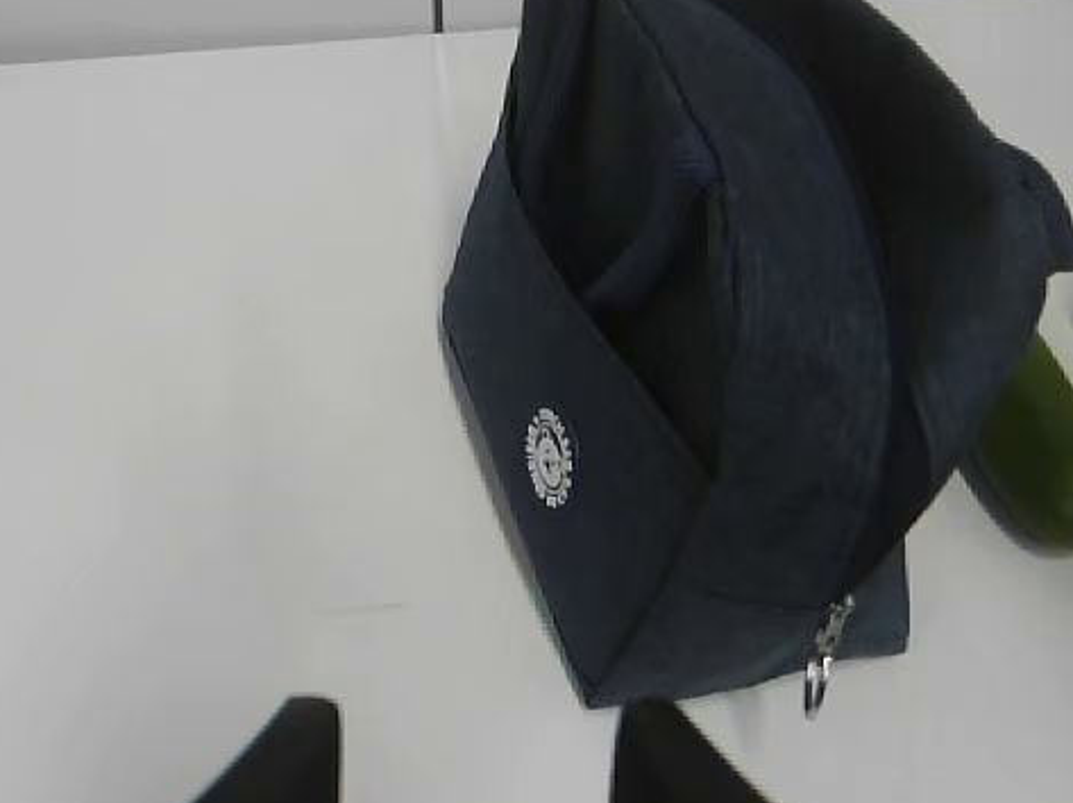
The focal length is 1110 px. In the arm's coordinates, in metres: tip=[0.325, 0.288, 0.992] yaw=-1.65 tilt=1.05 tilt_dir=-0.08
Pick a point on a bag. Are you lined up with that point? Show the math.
Bag: at (731, 332)
Going straight down, the gripper lands: below the picture
Gap right in the picture: about 0.061 m
Gap up in the picture: about 0.139 m
Picture right, in the arm's axes = (cos(yaw), sin(yaw)) = (cos(-1.65), sin(-1.65)) = (-0.079, -0.997)
Picture up, in the arm's axes = (-sin(yaw), cos(yaw)) = (0.997, -0.079)
Move = gap right * picture right + gap up * picture up = 0.061 * (-0.079, -0.997) + 0.139 * (0.997, -0.079) = (0.134, -0.072) m
New position = tip + move = (0.325, 0.288) + (0.134, -0.072) = (0.459, 0.216) m
Length of the move = sqrt(0.134^2 + (-0.072)^2) = 0.152 m
Lined up (within 0.02 m)? 0.152 >= 0.02, so no
